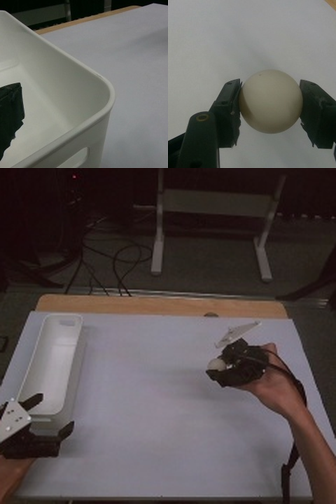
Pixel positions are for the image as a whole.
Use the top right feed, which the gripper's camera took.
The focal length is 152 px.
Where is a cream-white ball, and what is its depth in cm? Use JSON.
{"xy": [270, 101], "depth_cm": 8.1}
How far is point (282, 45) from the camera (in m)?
0.28
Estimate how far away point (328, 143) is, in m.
0.08
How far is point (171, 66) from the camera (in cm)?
24.4
